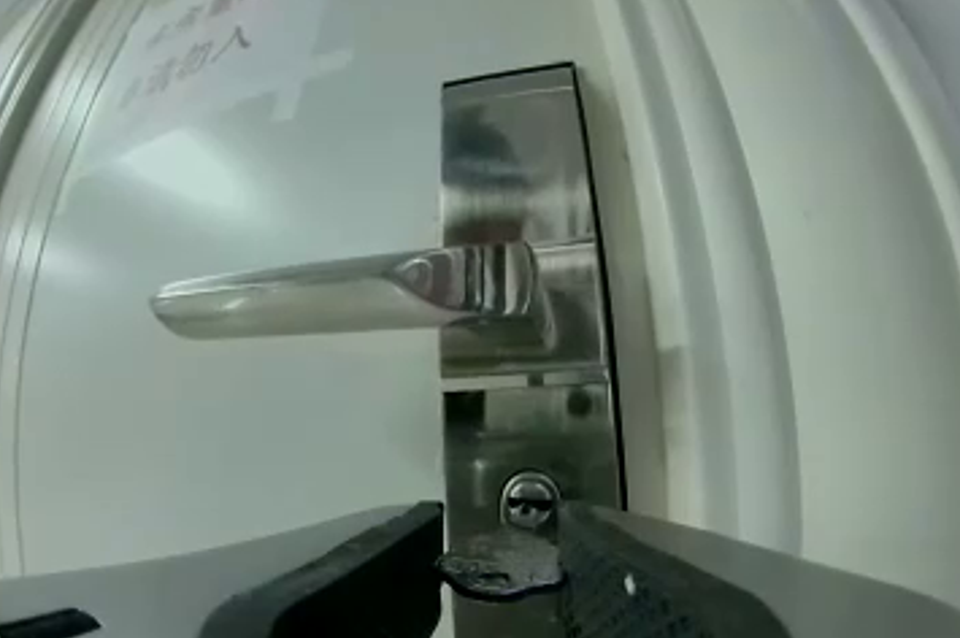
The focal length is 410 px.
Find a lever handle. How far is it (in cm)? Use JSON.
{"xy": [439, 287], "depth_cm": 10.1}
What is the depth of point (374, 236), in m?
0.188
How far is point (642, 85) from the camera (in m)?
0.142
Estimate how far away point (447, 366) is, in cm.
15.3
